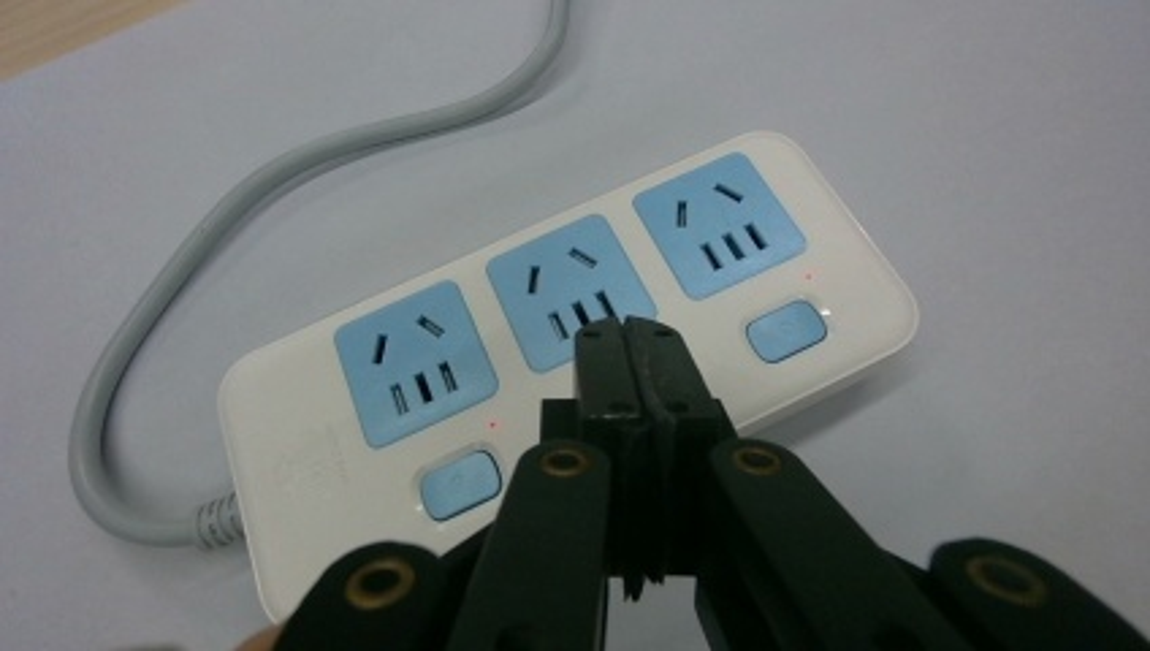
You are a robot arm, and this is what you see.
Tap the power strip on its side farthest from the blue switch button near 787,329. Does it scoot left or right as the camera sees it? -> right
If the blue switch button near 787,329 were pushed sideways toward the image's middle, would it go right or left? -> left
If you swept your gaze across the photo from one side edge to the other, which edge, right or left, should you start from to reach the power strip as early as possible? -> left
